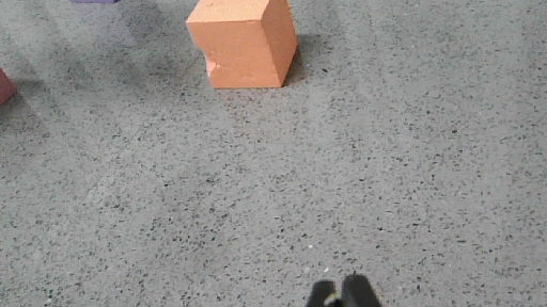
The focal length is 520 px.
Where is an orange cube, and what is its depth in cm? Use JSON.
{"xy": [240, 27], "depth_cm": 38.3}
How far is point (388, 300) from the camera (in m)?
0.278
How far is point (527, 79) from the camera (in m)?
0.381
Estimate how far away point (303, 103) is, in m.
0.402
